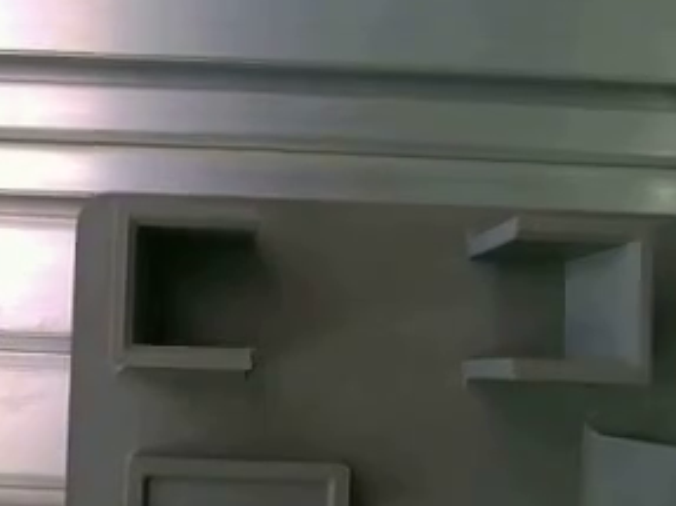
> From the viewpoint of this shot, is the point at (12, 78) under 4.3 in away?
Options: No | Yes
No
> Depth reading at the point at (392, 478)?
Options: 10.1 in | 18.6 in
10.1 in
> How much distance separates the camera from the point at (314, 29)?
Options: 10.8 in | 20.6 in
10.8 in
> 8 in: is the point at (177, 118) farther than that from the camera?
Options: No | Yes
Yes
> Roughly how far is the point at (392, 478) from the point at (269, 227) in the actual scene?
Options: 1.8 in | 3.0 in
3.0 in
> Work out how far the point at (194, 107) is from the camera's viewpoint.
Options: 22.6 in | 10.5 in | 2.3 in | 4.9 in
10.5 in
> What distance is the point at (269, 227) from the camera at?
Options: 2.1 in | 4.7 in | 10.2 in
10.2 in
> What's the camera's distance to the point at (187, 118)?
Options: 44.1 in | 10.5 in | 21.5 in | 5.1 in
10.5 in
